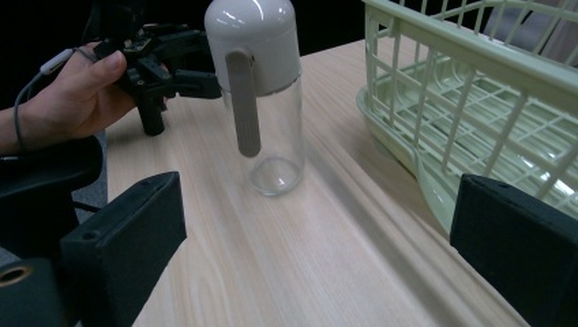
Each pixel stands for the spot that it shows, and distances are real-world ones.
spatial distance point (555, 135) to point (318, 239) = 10.0 inches
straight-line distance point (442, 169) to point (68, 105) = 13.2 inches
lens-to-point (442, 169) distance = 9.7 inches
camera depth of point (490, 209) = 3.1 inches
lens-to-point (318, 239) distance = 9.6 inches
